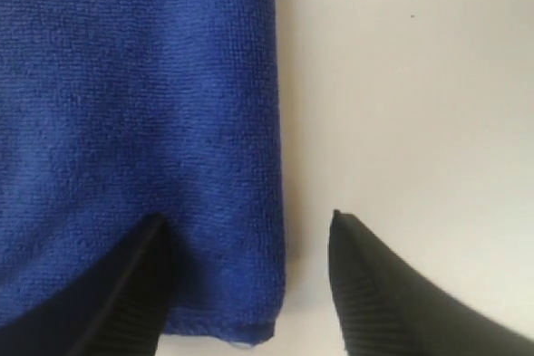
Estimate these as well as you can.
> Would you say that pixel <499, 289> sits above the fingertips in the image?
no
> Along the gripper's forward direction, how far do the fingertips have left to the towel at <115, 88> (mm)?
16 mm
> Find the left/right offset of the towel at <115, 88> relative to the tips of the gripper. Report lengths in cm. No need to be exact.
4 cm to the left
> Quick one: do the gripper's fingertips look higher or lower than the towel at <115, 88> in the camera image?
lower
